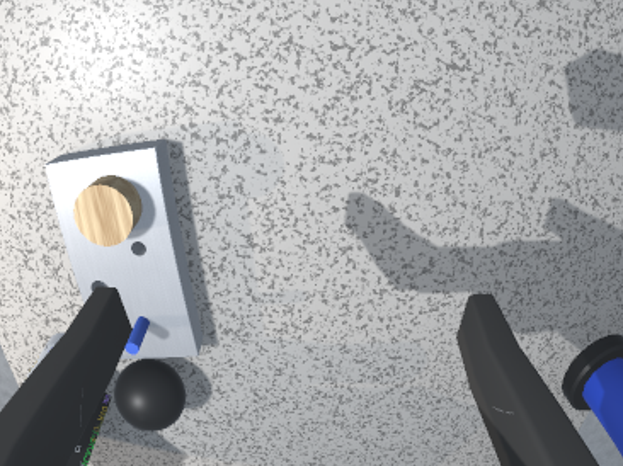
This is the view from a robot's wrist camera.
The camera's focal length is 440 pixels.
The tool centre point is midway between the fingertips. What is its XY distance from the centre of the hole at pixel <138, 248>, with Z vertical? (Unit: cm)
about 10.3cm
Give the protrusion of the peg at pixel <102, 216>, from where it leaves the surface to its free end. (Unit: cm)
about 1.9cm
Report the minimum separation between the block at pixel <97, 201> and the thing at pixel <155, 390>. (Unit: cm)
about 0.5cm
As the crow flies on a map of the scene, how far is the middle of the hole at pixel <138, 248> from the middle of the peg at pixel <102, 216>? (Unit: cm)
about 3.2cm
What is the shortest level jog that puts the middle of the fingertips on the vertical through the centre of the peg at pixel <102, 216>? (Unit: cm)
about 10.6cm
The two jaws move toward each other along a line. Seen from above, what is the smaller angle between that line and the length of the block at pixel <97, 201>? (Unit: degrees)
about 87°
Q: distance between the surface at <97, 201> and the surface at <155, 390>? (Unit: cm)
about 14.1cm
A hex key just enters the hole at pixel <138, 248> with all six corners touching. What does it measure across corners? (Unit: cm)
about 1.0cm
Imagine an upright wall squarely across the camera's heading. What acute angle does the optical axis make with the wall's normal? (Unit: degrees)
about 66°
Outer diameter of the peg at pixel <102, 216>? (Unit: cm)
about 3.8cm
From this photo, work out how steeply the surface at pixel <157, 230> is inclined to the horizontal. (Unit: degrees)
about 0°
